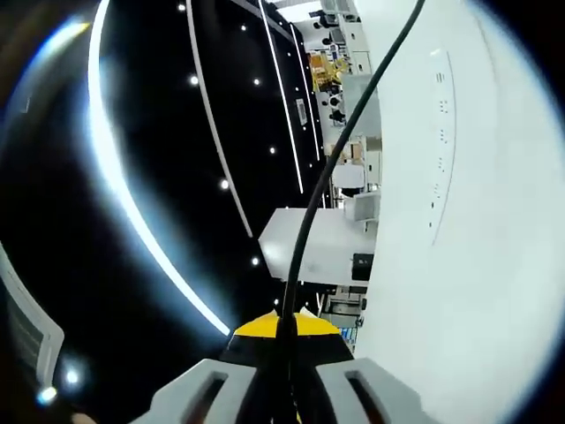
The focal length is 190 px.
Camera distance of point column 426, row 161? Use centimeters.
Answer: 33.3 cm.
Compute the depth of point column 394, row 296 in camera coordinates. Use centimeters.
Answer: 58.6 cm.
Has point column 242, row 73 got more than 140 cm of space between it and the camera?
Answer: Yes.
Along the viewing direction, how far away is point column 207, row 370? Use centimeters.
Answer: 5.3 cm.
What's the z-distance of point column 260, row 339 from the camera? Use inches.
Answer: 3.1 in.
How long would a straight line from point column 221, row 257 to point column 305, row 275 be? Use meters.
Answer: 1.526 m.
